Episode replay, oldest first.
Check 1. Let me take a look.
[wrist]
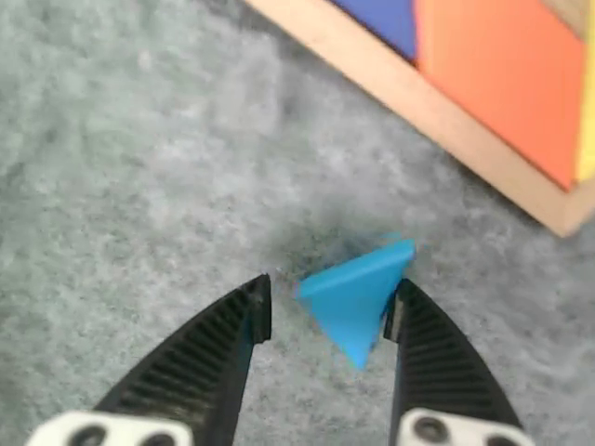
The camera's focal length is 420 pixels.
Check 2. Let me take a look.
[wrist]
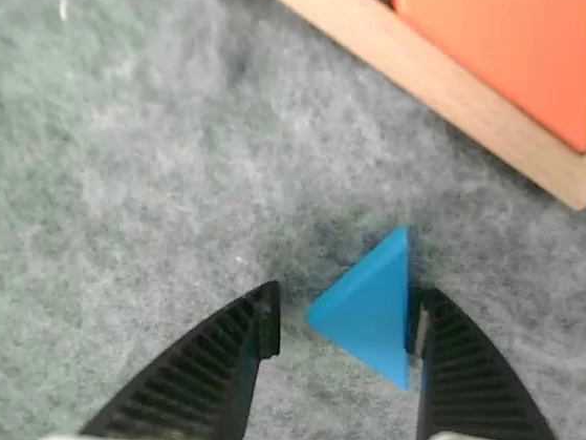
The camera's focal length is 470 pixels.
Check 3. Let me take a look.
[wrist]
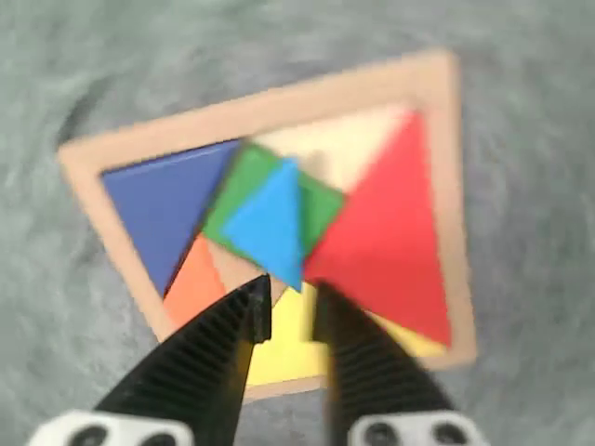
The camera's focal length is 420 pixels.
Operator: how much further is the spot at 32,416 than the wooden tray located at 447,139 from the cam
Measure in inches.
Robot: about 2.8 inches
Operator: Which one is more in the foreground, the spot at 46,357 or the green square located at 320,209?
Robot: the green square located at 320,209
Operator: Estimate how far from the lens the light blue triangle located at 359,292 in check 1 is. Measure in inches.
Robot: about 4.6 inches
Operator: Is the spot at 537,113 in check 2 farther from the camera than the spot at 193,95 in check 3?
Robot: no
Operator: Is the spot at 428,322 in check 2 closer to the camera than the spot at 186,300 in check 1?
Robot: yes
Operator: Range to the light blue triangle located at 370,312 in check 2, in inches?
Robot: about 4.6 inches
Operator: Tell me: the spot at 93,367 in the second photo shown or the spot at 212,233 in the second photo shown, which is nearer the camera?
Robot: the spot at 212,233 in the second photo shown
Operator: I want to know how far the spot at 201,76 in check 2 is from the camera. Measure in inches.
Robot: about 4.0 inches
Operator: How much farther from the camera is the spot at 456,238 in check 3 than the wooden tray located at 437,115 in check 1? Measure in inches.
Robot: 1.7 inches
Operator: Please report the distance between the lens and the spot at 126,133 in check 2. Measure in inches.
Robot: about 4.2 inches
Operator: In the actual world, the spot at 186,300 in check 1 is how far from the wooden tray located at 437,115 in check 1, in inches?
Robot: about 3.5 inches
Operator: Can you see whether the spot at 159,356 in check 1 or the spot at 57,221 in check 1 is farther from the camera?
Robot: the spot at 57,221 in check 1
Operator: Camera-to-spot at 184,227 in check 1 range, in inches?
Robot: about 4.8 inches
